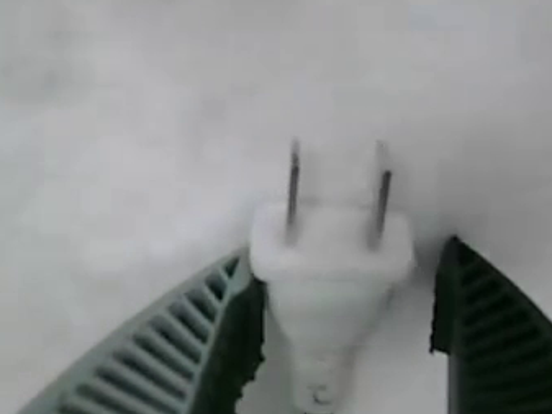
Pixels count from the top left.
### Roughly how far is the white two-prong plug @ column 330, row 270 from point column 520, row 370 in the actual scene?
Close to 1.2 inches.

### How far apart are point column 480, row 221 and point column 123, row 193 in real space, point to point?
I'd say 2.2 inches.

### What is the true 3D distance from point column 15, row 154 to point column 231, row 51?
~1.4 inches

